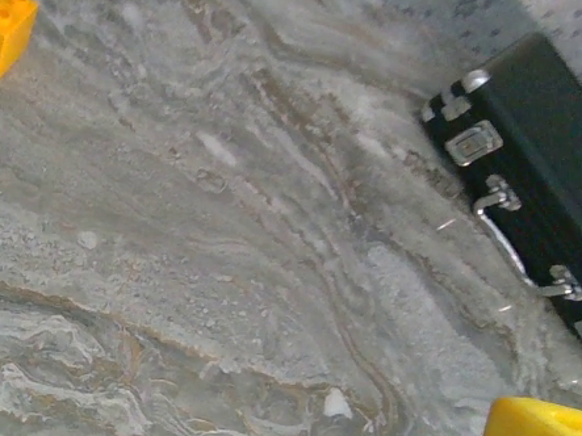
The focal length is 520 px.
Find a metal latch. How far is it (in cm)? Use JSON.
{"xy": [481, 139], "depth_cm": 43.6}
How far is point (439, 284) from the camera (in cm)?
40.6
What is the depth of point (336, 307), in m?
0.34
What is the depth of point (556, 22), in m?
0.58
